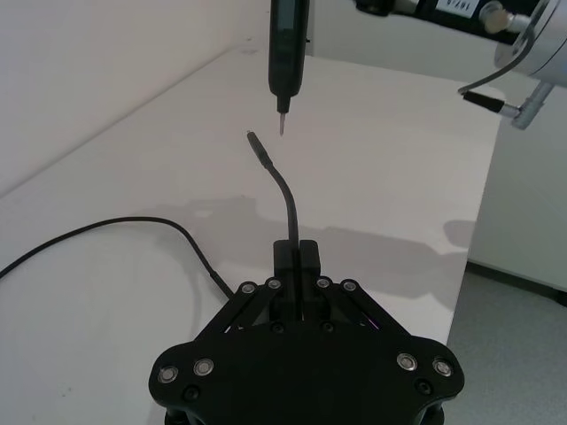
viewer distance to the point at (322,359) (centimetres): 10
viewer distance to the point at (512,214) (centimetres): 104
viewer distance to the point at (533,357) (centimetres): 110
